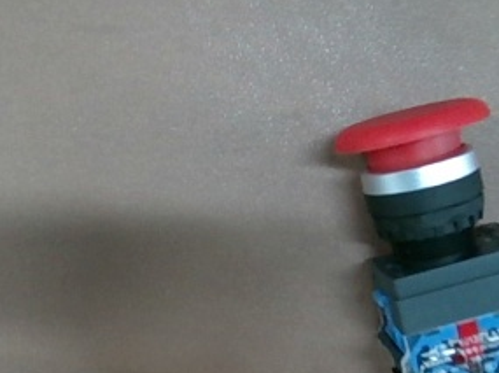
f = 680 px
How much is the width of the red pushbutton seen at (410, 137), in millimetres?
I'd estimate 14 millimetres.
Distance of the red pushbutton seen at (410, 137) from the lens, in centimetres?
About 16.0 centimetres.
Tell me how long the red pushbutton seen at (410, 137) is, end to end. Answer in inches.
Approximately 1.3 inches.
